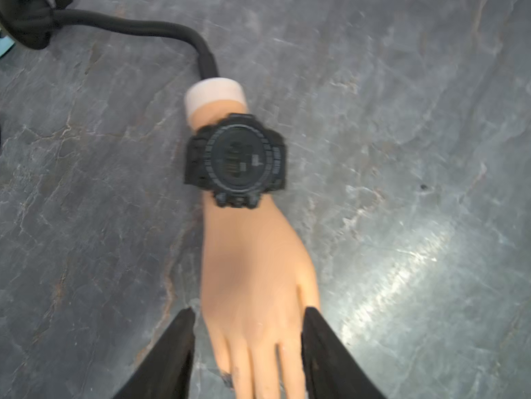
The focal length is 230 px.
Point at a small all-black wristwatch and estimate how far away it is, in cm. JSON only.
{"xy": [235, 151], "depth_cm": 13.4}
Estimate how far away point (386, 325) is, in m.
0.177
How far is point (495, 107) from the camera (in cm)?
18.1
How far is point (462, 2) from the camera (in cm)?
19.3
